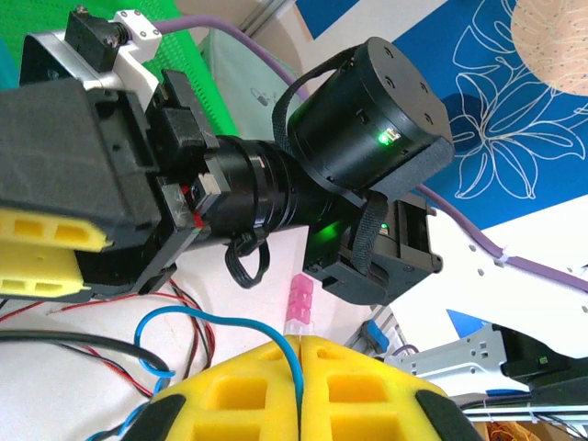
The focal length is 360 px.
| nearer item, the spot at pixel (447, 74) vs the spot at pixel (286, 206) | The spot at pixel (286, 206). |
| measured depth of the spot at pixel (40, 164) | 0.108 m. |
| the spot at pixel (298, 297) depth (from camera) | 0.630 m. |
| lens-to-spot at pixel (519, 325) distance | 0.271 m. |
